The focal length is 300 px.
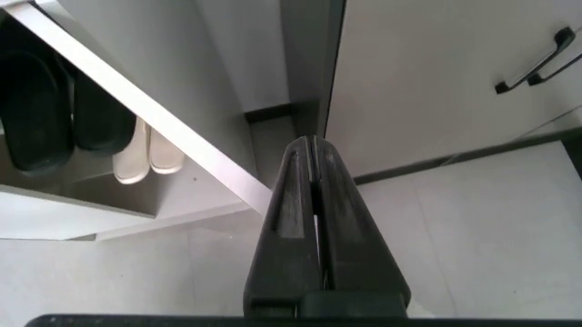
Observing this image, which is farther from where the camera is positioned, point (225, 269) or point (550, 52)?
point (225, 269)

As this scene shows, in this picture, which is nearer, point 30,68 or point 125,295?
point 30,68

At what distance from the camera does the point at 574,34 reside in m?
0.28

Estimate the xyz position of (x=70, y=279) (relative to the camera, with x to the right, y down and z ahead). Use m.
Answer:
(-0.775, 0.420, 1.045)

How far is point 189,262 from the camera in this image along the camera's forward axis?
100.3cm

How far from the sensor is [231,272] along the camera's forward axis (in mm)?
991

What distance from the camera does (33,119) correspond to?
0.40 m

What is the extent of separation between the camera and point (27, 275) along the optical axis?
1069 mm

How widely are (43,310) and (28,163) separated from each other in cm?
94.1

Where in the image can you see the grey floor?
(473, 236)

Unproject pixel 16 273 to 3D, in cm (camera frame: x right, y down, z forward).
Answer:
(-99.2, 41.2, 107.7)

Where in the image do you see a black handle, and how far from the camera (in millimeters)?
(539, 66), 328 millimeters

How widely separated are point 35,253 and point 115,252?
1.055 feet

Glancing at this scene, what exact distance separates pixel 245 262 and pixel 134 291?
398 mm

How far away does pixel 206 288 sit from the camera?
98.3 cm

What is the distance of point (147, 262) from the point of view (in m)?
1.02

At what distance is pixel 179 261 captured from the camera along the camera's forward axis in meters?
1.01

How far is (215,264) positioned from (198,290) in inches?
3.88
